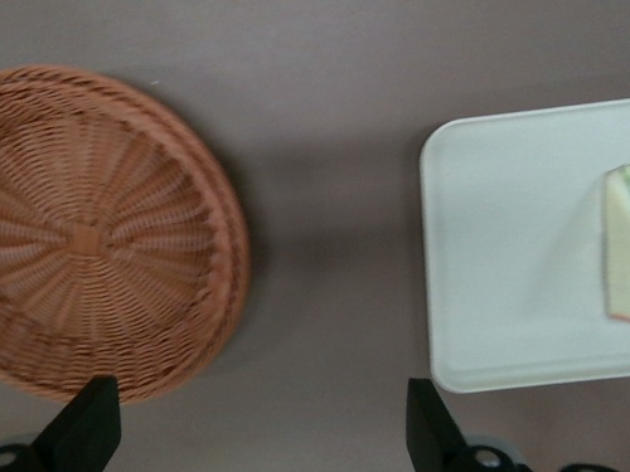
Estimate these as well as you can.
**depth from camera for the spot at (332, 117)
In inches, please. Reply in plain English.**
The camera sees the spot at (332, 117) at a depth of 16.2 inches.

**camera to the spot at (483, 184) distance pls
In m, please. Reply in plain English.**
The spot at (483, 184) appears at a camera distance of 0.429 metres.

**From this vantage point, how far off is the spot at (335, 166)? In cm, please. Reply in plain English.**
From where the picture was taken, the spot at (335, 166) is about 42.4 centimetres away.

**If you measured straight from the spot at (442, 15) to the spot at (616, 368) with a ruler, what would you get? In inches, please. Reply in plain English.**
distance from the spot at (442, 15) to the spot at (616, 368) is roughly 14.9 inches

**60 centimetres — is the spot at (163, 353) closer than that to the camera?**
yes

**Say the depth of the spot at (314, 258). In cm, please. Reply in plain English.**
From where the picture was taken, the spot at (314, 258) is about 45.1 centimetres away.

